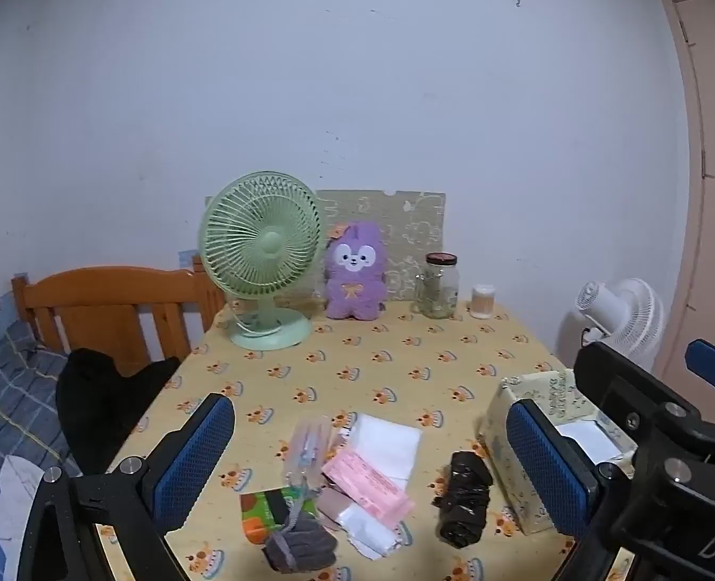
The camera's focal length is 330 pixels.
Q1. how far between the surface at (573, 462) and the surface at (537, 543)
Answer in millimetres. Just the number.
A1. 269

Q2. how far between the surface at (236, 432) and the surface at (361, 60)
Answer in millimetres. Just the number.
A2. 802

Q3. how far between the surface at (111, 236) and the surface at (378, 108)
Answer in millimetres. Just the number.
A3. 803

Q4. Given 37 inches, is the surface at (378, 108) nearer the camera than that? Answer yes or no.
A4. Yes

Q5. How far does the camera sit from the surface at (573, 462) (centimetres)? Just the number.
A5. 6.5

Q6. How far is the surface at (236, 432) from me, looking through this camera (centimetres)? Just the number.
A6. 38.1

